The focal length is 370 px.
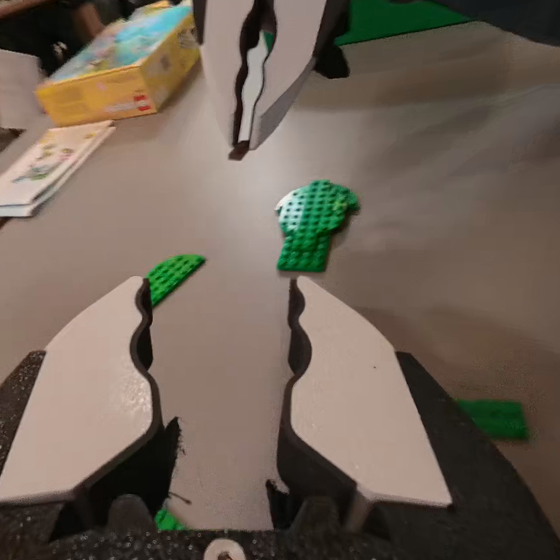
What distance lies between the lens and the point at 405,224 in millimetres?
281

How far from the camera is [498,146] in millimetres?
322

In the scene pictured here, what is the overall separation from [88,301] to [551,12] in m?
0.388

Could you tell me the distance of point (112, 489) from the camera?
59 millimetres

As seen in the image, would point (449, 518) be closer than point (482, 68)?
Yes

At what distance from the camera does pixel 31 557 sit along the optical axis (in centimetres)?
4.2

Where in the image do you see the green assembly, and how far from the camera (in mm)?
(313,222), 287 mm

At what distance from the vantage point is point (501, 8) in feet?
0.981

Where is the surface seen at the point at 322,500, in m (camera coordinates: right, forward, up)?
(0.006, 0.059, -0.036)

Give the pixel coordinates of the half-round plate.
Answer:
(173, 276)

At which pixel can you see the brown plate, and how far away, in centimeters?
(236, 154), 22.2 centimeters

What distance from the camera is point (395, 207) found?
0.969 ft

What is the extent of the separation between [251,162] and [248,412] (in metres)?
0.261

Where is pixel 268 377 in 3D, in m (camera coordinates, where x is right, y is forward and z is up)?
(-0.009, 0.214, -0.058)

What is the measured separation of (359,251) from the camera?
271mm

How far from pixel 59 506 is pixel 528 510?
0.250 ft

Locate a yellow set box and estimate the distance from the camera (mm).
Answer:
(125, 71), 477 mm

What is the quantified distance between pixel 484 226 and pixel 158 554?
10.80 inches

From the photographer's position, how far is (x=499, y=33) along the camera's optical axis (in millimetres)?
452
